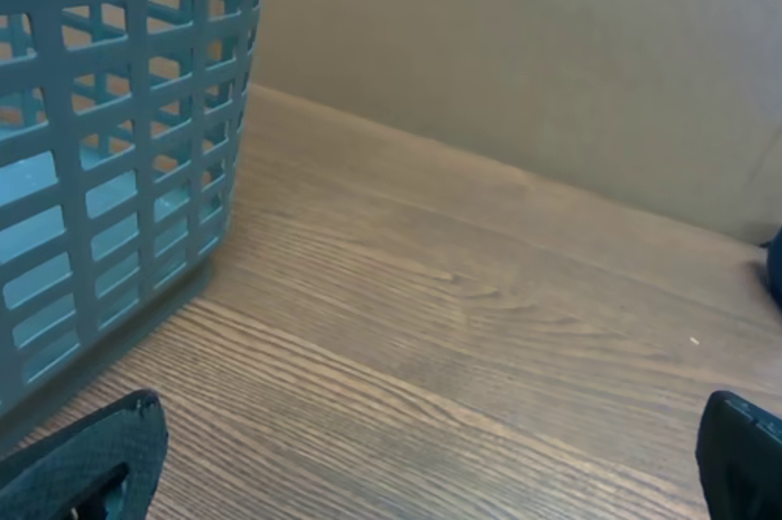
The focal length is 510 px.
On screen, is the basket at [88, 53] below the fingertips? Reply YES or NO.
NO.
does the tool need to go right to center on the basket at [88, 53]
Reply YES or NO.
NO
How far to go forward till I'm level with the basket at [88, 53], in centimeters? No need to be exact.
Around 11 cm forward.
